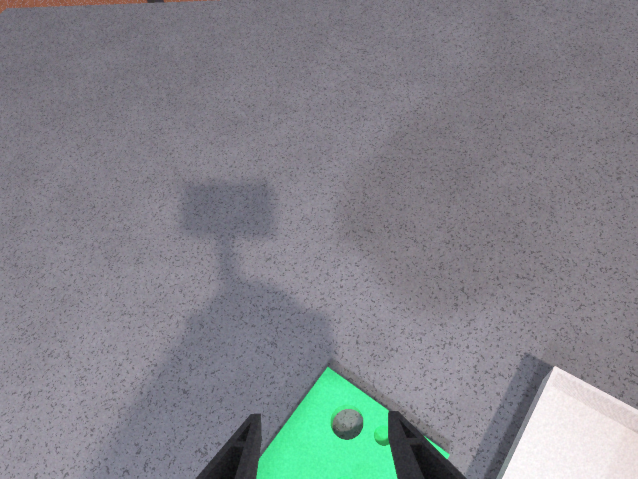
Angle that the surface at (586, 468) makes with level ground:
0°
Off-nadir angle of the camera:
35°
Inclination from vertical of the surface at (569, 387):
0°
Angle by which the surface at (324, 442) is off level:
0°
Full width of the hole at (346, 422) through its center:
2.3 centimetres
